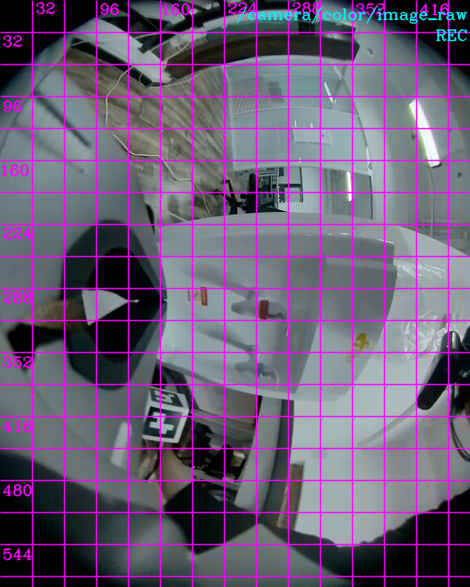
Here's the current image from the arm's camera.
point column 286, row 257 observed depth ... 16 cm.
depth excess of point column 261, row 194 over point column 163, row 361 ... 118 cm.
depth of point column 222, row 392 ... 85 cm.
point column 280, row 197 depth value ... 420 cm.
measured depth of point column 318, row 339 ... 16 cm.
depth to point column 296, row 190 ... 394 cm.
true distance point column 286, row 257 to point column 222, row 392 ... 101 cm.
